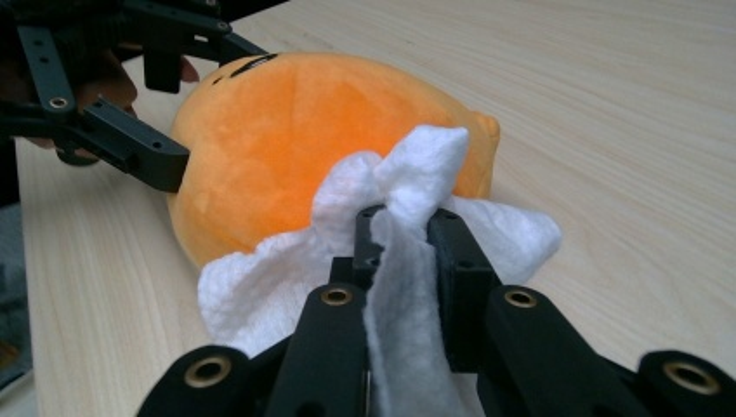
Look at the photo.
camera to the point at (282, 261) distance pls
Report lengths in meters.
Depth: 0.098m.

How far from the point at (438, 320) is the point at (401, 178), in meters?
0.037m or so.

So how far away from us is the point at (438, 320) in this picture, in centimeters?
Approximately 7.8cm.

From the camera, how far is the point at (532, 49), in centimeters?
32.7cm.

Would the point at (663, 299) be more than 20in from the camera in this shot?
nope

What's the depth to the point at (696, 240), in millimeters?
The camera is 179mm from the point at (696, 240).

